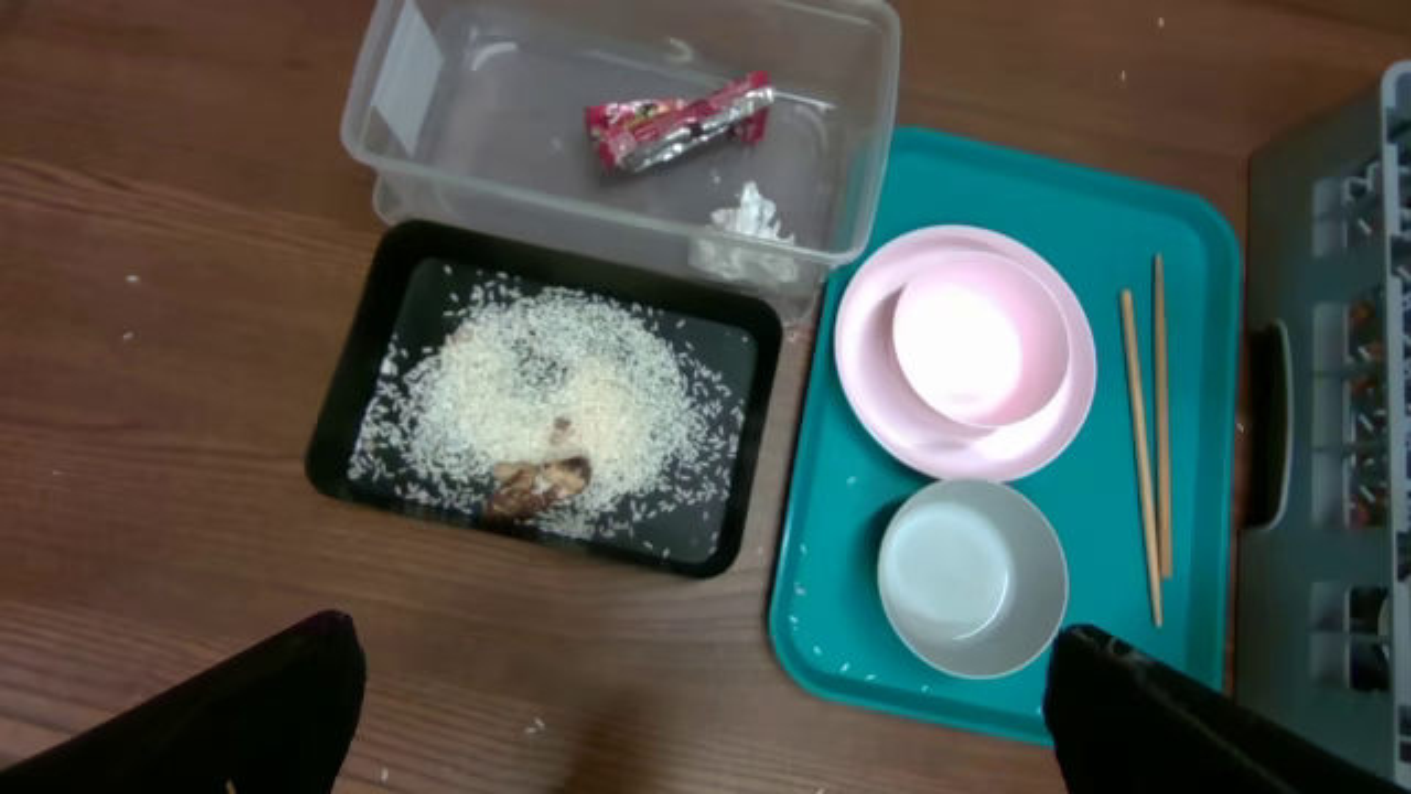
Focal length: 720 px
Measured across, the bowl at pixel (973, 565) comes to 115 mm.
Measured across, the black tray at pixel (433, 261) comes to 186 mm.
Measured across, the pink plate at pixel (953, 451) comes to 184 mm.
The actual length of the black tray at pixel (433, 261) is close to 274 mm.
